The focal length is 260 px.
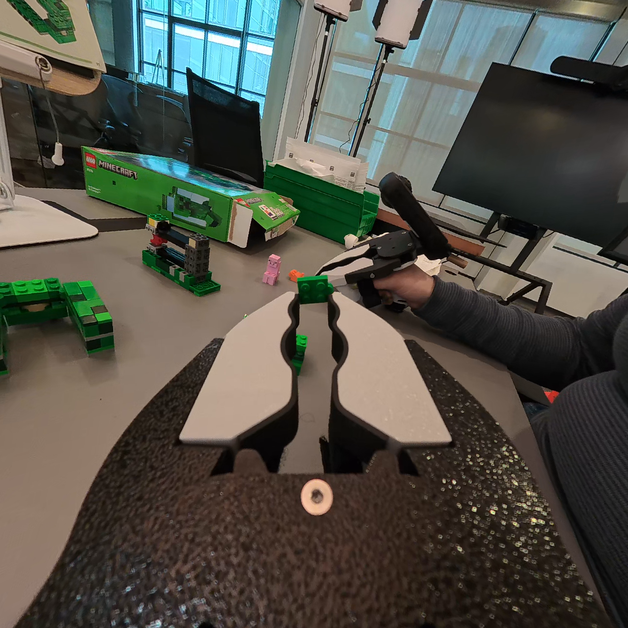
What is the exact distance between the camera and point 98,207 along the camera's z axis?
42.8 centimetres

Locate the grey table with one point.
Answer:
[153, 391]

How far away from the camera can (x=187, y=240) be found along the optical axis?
0.968 feet

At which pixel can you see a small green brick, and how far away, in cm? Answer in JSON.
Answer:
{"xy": [314, 288], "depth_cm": 14.0}

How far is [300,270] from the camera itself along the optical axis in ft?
1.473

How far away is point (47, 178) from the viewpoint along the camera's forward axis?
7.389 ft

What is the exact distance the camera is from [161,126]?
3.046 meters

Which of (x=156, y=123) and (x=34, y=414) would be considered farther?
(x=156, y=123)

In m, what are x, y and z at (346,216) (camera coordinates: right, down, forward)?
(0.080, -0.242, 0.651)

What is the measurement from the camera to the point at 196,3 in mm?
4030

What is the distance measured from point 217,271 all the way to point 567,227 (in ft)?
10.192

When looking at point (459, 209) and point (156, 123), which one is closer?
point (156, 123)

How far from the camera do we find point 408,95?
3.494 meters

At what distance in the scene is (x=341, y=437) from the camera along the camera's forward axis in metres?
0.075

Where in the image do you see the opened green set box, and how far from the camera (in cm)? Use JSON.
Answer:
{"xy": [176, 193], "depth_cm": 42.7}

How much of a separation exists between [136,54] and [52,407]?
7162 millimetres

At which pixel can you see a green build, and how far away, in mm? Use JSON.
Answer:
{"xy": [54, 309], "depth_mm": 198}

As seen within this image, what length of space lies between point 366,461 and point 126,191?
55.3 centimetres

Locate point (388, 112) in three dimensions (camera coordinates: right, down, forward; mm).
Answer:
(1031, -2794, 3651)

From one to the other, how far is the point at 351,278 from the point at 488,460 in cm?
30.3

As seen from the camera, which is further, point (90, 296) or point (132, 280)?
point (132, 280)
